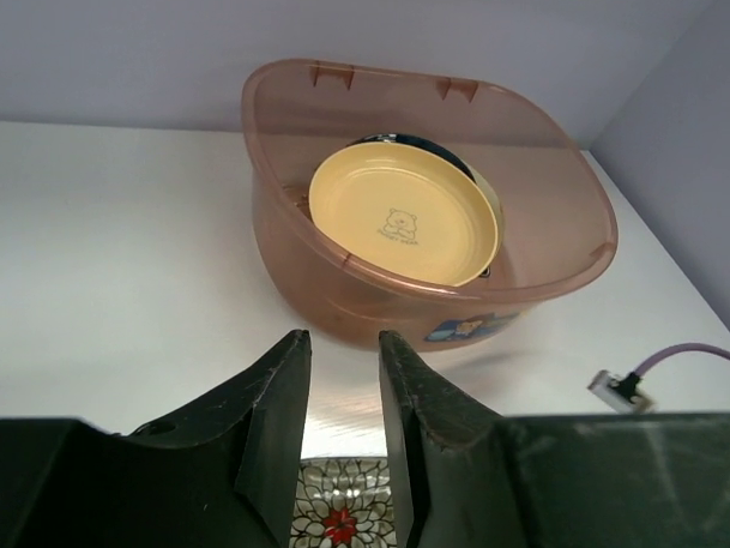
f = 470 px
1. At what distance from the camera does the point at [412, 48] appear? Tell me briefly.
Estimated at 647 mm.
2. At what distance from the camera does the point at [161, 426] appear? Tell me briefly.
Estimated at 74 mm.
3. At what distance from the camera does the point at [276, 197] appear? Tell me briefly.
Estimated at 389 mm.
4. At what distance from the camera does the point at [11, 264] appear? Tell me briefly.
Estimated at 442 mm.
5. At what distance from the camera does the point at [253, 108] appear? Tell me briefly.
Estimated at 448 mm.
